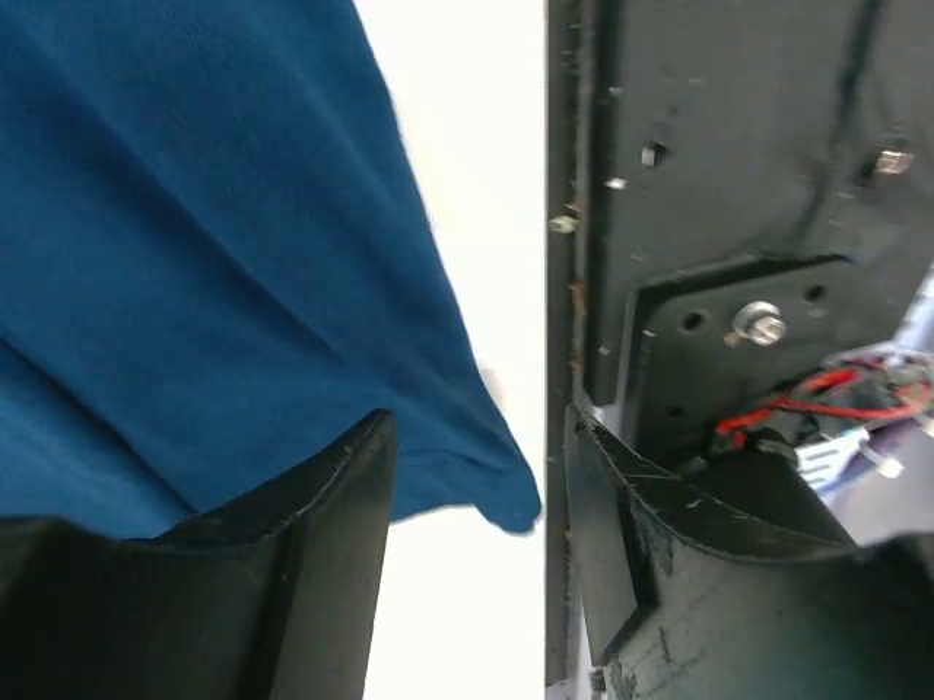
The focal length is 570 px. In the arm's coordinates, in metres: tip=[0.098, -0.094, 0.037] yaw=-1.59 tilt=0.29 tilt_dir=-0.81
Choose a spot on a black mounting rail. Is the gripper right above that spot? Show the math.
Black mounting rail: pixel (701, 148)
Where the gripper would land: (459, 357)
Offset right in the image ~ 0.064 m
Offset up in the image ~ 0.058 m
Image right, in the arm's axes = (cos(yaw), sin(yaw)) = (cos(-1.59), sin(-1.59)) = (-0.019, -1.000)
Image up, in the arm's axes = (-sin(yaw), cos(yaw)) = (1.000, -0.019)
Move = offset right * image right + offset up * image up = 0.064 * (-0.019, -1.000) + 0.058 * (1.000, -0.019) = (0.057, -0.065) m
Target = tip + move = (0.098, -0.094) + (0.057, -0.065) = (0.155, -0.159) m
Distance to move = sqrt(0.057**2 + (-0.065)**2) = 0.086 m
Lined up (within 0.02 m)? 0.086 >= 0.02, so no
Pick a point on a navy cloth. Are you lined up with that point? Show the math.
Navy cloth: pixel (218, 248)
Where the gripper would land: (459, 357)
Offset right in the image ~ -0.057 m
Offset up in the image ~ 0.045 m
Image right, in the arm's axes = (cos(yaw), sin(yaw)) = (cos(-1.59), sin(-1.59)) = (-0.019, -1.000)
Image up, in the arm's axes = (-sin(yaw), cos(yaw)) = (1.000, -0.019)
Move = offset right * image right + offset up * image up = -0.057 * (-0.019, -1.000) + 0.045 * (1.000, -0.019) = (0.046, 0.056) m
Target = tip + move = (0.098, -0.094) + (0.046, 0.056) = (0.144, -0.038) m
Distance to move = sqrt(0.046**2 + 0.056**2) = 0.072 m
Lined up (within 0.02 m)? 0.072 >= 0.02, so no
